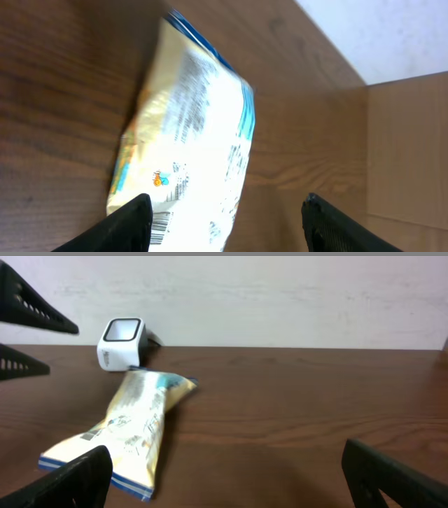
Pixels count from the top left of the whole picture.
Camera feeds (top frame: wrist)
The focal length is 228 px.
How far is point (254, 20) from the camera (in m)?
0.332
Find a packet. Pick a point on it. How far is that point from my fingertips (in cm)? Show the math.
Where the fingertips would meet: pixel (223, 207), depth ≈ 9.5 cm
Packet: pixel (196, 140), depth ≈ 20.2 cm
Ahead = object depth − fingertip depth = 20.2 − 9.5 = 10.7 cm
Right of the fingertips ≈ -2.5 cm
Down from the fingertips ≈ -2.2 cm
Distance = √(ahead² + right² + down²) = √(10.7² + (-2.5)² + (-2.2)²) = 11.2 cm
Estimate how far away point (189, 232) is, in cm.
18.7
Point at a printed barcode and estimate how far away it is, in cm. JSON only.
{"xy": [161, 223], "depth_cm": 17.1}
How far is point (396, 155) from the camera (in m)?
0.648
